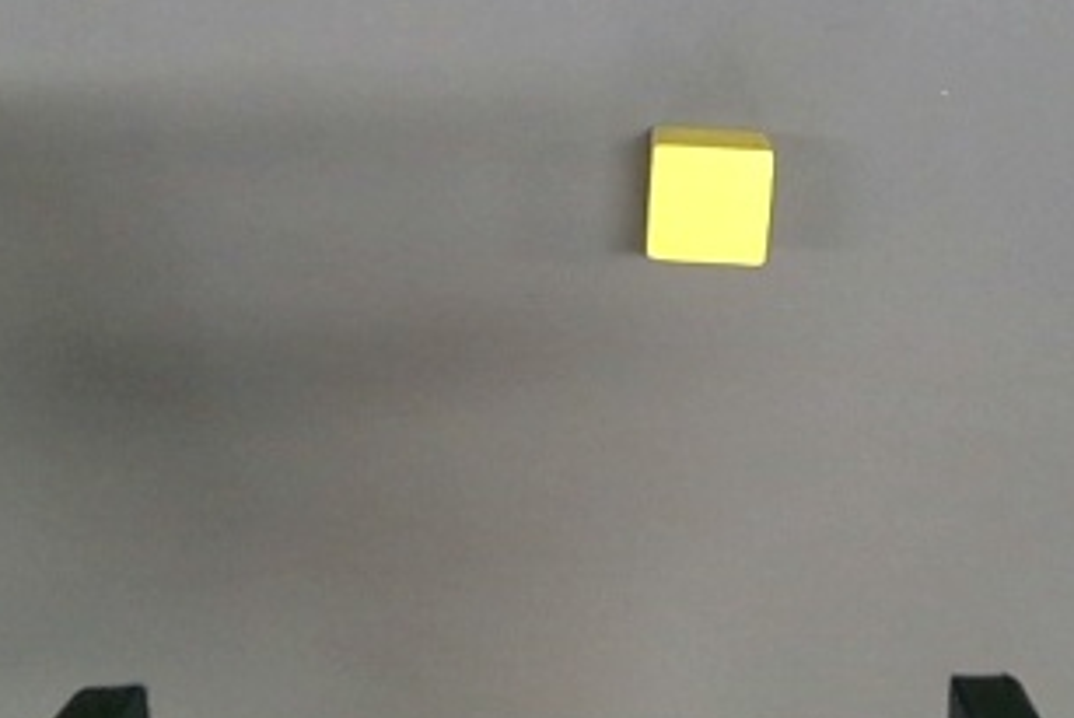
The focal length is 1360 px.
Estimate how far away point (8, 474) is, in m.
0.636
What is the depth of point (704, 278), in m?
0.615
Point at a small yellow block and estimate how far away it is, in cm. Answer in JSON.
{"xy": [708, 180], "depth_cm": 55.4}
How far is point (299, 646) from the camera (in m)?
0.657
